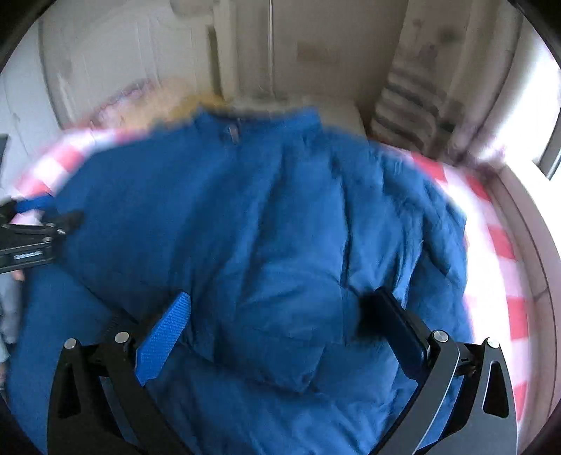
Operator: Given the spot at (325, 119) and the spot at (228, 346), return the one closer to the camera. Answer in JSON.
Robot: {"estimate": "spot at (228, 346)"}
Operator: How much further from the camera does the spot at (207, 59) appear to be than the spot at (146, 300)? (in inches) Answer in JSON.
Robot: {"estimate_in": 23.6}
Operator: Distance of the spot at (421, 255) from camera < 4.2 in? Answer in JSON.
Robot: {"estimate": false}
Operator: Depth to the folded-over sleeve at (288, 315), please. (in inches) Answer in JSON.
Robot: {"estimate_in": 3.7}
